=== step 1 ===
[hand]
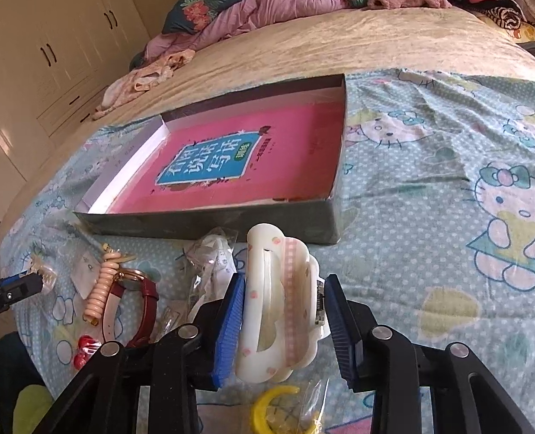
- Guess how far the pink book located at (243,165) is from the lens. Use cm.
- The camera depth at the pink book located at (243,165) is 26.5 cm.
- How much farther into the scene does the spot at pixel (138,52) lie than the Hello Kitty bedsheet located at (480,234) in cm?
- Relative to the camera, the spot at pixel (138,52) is deeper than the Hello Kitty bedsheet located at (480,234) by 208.4 cm.
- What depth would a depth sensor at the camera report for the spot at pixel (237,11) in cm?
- From the lens, the spot at pixel (237,11) is about 113.3 cm away.
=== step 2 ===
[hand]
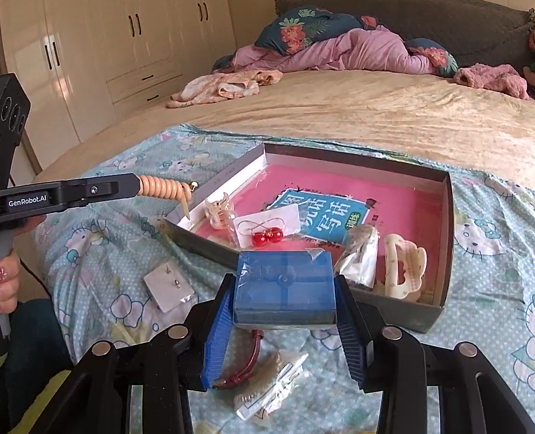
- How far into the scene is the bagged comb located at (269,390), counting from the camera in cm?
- The bagged comb located at (269,390) has a depth from the camera of 16.2 cm.
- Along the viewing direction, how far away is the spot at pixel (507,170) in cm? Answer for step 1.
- The estimated depth of the spot at pixel (507,170) from the camera is 14.6 cm.
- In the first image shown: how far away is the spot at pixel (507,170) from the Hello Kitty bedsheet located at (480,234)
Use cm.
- The distance from the Hello Kitty bedsheet located at (480,234) to the spot at pixel (507,170) is 7.6 cm.
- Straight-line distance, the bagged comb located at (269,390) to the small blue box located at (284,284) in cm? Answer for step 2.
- The direct distance between the bagged comb located at (269,390) and the small blue box located at (284,284) works out to 11.5 cm.
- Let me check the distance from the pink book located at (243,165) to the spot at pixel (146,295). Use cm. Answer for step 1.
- The distance from the pink book located at (243,165) to the spot at pixel (146,295) is 15.5 cm.
